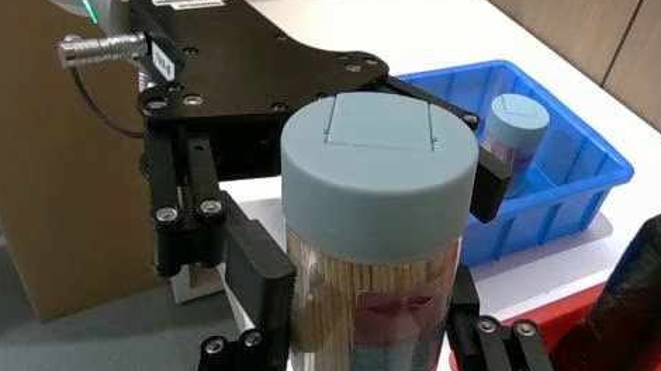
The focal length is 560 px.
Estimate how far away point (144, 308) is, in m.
1.050
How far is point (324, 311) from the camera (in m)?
0.117
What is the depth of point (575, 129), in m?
0.481
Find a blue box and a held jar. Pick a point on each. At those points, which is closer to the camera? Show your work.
Blue box: pixel (567, 190), depth ≈ 41.3 cm
Held jar: pixel (377, 259), depth ≈ 10.6 cm
Comparison: 10.6 < 41.3
Closer to the camera: held jar
